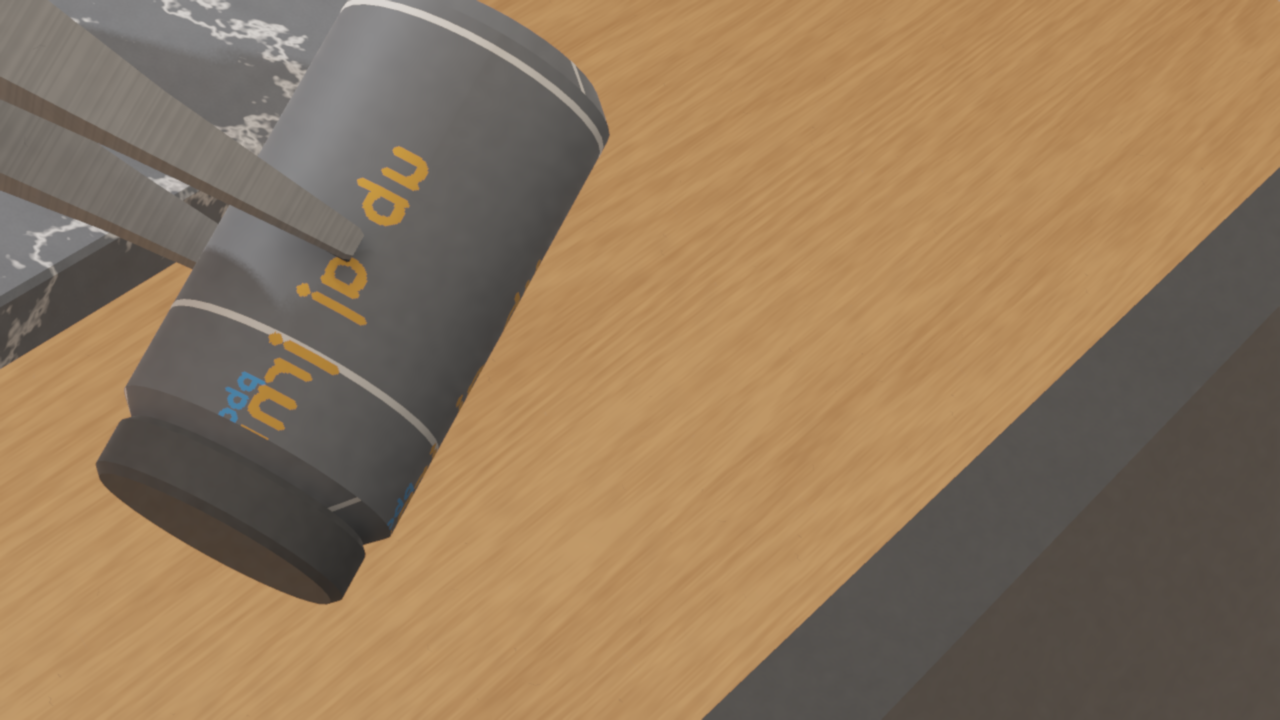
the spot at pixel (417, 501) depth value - 2.65 m.
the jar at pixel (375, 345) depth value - 0.84 m.
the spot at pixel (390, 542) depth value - 2.60 m.
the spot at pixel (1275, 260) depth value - 0.73 m.
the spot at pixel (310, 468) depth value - 0.84 m.
